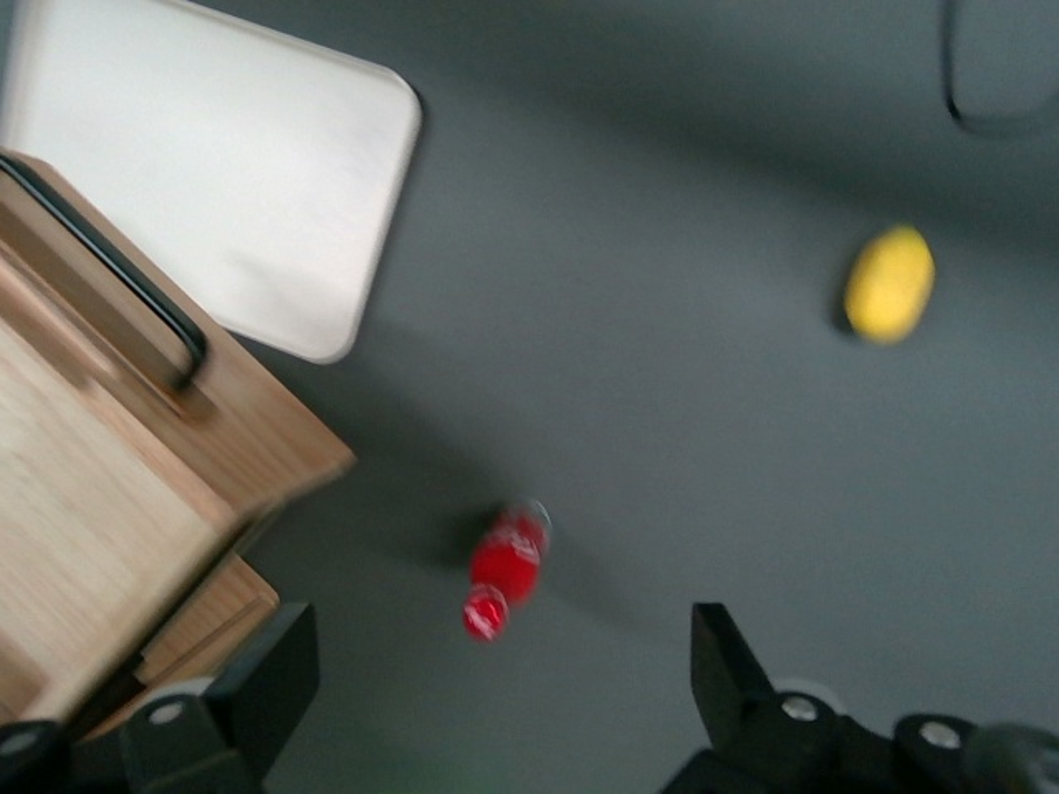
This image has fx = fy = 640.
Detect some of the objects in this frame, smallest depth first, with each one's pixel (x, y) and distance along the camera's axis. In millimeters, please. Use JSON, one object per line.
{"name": "wooden drawer box", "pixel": [139, 440], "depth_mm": 306}
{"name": "red bottle", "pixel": [505, 564], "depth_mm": 485}
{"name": "yellow lemon", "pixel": [889, 286], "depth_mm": 500}
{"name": "white tray", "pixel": [262, 169], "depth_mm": 593}

